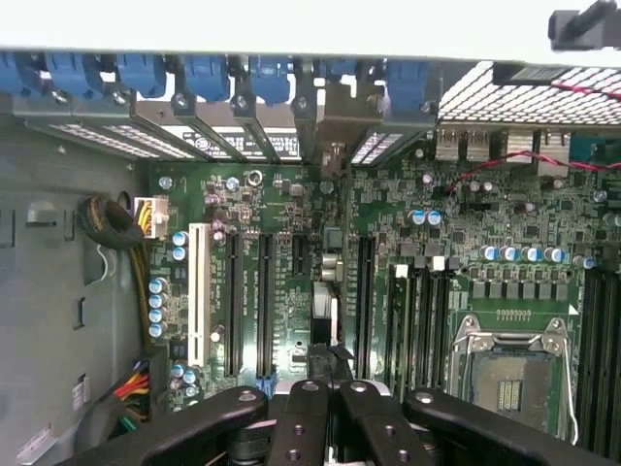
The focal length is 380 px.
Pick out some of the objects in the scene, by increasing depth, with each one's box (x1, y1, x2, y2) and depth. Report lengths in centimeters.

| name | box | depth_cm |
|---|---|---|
| blue plastic clip | [46, 52, 104, 100] | 11.4 |
| blue plastic clip | [183, 55, 230, 102] | 11.4 |
| blue plastic clip | [385, 60, 429, 113] | 11.5 |
| blue plastic clip | [116, 53, 167, 98] | 11.5 |
| blue plastic clip | [249, 56, 290, 106] | 11.7 |
| white expansion slot | [188, 223, 212, 367] | 23.0 |
| blue silver capacitor | [427, 211, 441, 226] | 23.1 |
| blue silver capacitor | [410, 210, 425, 225] | 23.1 |
| blue silver capacitor | [479, 246, 499, 261] | 23.1 |
| blue silver capacitor | [543, 248, 565, 263] | 23.1 |
| blue silver capacitor | [500, 247, 519, 261] | 23.2 |
| blue silver capacitor | [172, 231, 189, 247] | 23.3 |
| blue silver capacitor | [172, 247, 187, 261] | 23.3 |
| blue silver capacitor | [148, 278, 168, 294] | 23.4 |
| black memory slot | [431, 272, 451, 388] | 23.6 |
| black memory slot | [355, 237, 376, 379] | 23.7 |
| black memory slot | [256, 234, 276, 377] | 23.8 |
| blue silver capacitor | [170, 363, 185, 379] | 23.8 |
| black memory slot | [224, 234, 244, 376] | 24.0 |

